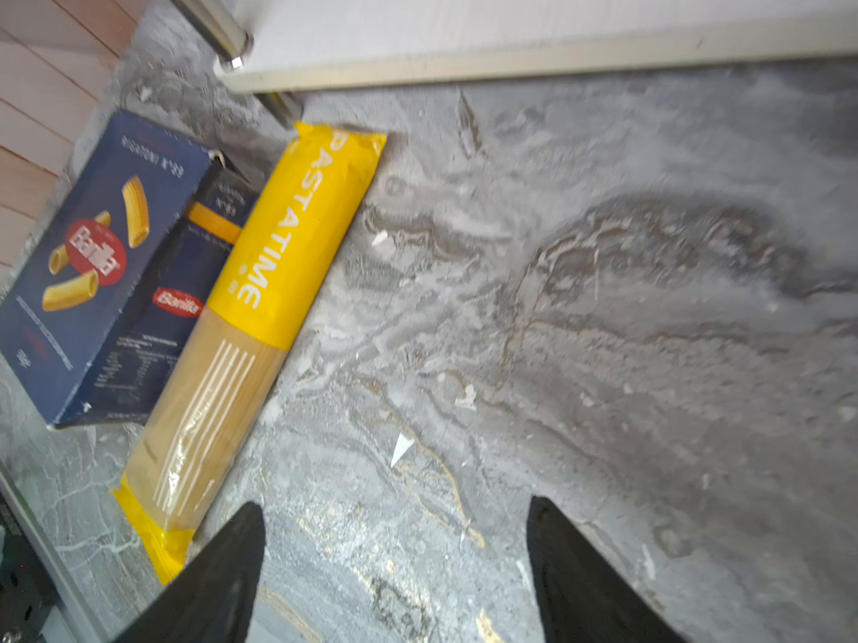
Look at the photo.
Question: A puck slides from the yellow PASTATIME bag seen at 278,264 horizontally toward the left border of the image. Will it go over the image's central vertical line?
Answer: no

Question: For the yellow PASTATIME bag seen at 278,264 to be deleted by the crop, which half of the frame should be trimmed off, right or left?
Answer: left

